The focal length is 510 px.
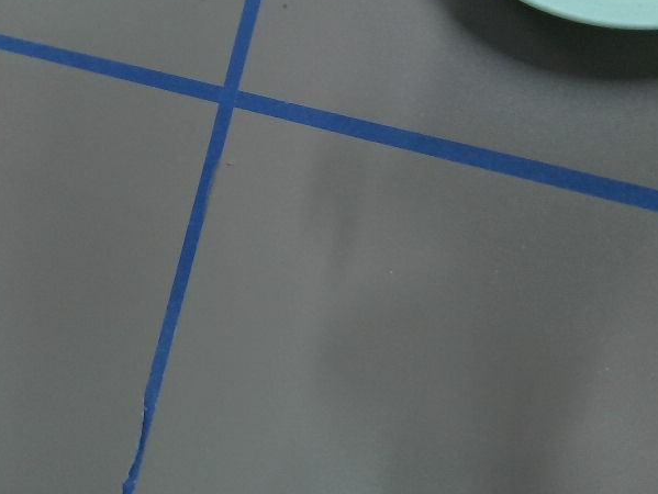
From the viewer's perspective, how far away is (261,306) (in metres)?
0.31

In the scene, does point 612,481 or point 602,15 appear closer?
point 602,15

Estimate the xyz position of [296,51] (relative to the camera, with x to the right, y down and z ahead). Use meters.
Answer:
(-0.019, -0.114, 0.293)

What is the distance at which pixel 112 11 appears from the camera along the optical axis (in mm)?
324

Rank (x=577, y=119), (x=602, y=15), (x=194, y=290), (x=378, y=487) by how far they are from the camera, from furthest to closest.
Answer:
(x=194, y=290)
(x=378, y=487)
(x=577, y=119)
(x=602, y=15)

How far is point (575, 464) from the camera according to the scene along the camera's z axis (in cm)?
26.5

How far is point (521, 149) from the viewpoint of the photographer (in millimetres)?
264

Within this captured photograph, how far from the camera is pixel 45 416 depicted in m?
0.35

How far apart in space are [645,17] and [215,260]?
9.98 inches

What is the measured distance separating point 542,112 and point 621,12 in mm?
54

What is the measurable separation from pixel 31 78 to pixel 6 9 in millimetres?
54

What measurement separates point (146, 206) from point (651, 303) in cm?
29.1

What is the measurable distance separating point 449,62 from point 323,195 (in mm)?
99

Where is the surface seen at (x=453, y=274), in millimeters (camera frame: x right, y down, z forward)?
(67, 15, 276)

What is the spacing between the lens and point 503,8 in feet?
0.86

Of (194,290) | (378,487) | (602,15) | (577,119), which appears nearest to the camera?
(602,15)

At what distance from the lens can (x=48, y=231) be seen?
0.34 m

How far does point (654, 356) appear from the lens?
0.830ft

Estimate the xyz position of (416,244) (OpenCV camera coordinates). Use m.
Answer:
(0.048, -0.002, 0.281)

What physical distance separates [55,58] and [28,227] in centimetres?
11.7

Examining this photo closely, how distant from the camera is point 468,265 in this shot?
10.78 inches

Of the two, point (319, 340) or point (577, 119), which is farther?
point (319, 340)

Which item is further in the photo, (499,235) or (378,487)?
(378,487)
